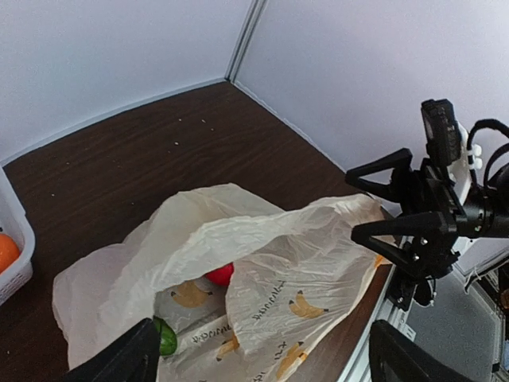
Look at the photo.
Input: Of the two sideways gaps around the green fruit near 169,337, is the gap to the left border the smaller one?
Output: Yes
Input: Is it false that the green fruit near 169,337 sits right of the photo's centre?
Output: Yes
